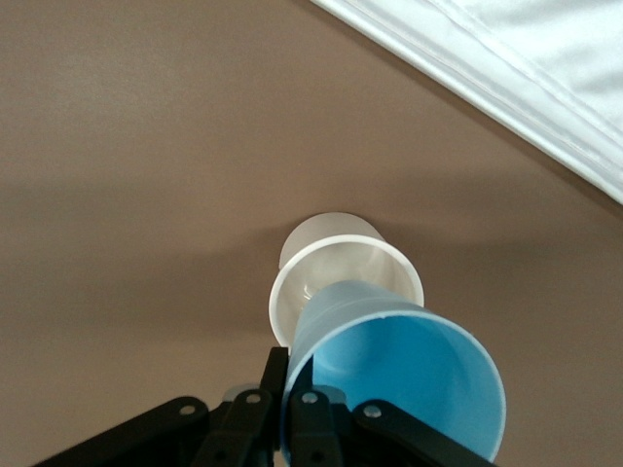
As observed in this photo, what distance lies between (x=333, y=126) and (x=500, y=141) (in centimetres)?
13.1

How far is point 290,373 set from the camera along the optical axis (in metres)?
0.129

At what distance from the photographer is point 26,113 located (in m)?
0.269

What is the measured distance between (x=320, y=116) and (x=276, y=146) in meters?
0.040

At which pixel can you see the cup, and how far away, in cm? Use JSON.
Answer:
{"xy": [400, 375], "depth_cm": 18.7}

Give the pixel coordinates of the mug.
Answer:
(342, 281)

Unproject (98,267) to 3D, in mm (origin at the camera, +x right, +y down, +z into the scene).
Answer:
(-174, 24, 303)

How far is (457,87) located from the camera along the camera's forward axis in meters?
0.273

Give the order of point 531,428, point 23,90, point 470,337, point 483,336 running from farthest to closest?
point 531,428
point 483,336
point 23,90
point 470,337

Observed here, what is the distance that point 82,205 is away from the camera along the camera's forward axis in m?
0.289

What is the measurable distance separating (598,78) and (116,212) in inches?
14.91

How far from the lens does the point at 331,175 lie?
0.960ft

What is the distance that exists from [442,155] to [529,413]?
0.272m

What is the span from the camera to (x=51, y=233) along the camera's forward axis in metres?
0.294

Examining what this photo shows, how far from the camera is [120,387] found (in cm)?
33.4

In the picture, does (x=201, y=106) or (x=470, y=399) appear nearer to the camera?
(x=470, y=399)

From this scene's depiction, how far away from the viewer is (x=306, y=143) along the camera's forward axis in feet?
0.934

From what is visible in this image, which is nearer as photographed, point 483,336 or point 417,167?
point 417,167

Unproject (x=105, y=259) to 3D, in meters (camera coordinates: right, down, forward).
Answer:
(-0.168, 0.017, 0.302)
